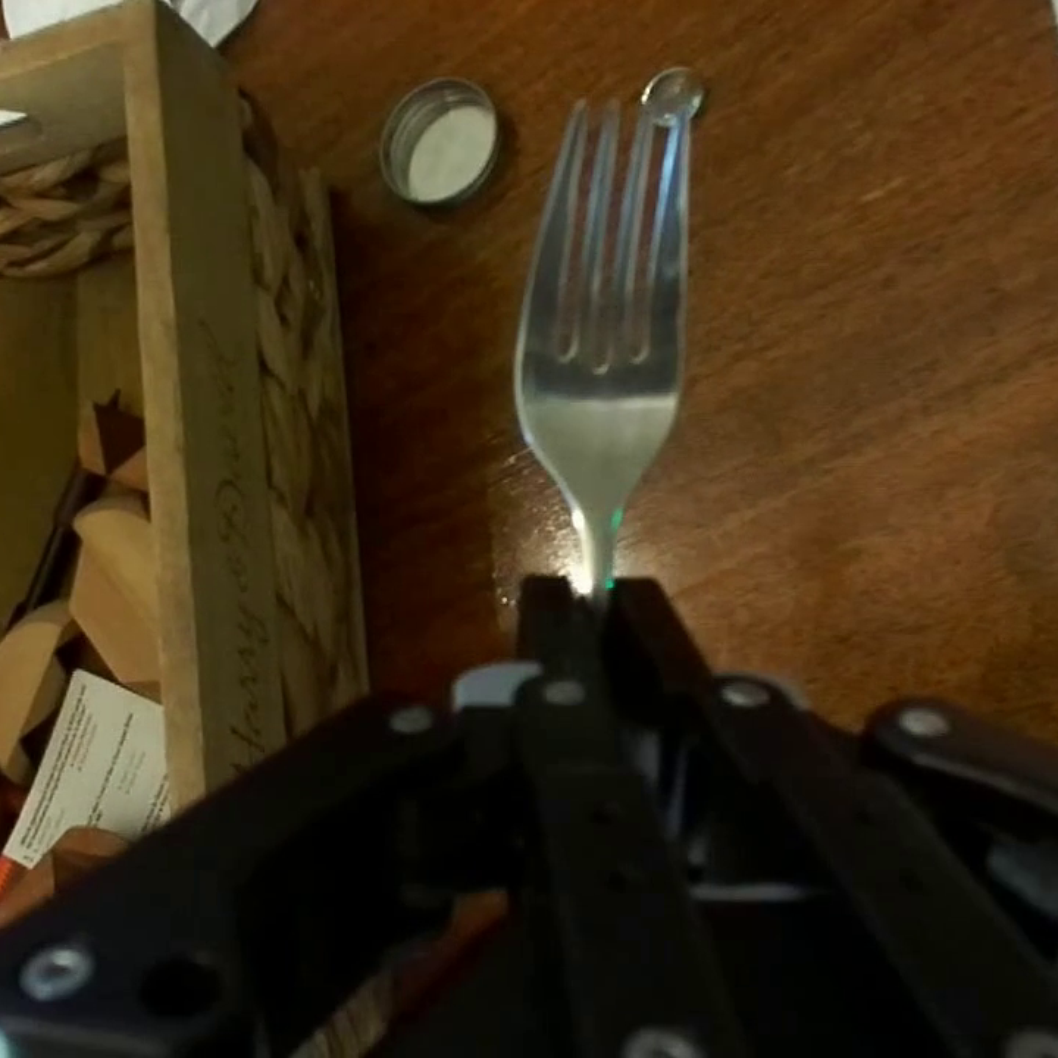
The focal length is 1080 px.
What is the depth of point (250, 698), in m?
0.278
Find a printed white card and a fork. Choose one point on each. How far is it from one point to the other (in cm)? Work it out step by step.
Printed white card: pixel (103, 757), depth: about 38.0 cm
Fork: pixel (603, 419), depth: about 17.3 cm
Offset in the image plane: about 16.6 cm
Depth offset = 38.0 - 17.3 = 20.7 cm
Straight-line distance = sqrt(offset in the image plane^2 + depth offset^2) = sqrt(16.6^2 + 20.7^2) = 26.5 cm
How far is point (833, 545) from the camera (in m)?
0.306
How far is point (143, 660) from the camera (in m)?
0.365
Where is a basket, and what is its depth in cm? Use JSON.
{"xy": [199, 443], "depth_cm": 27.2}
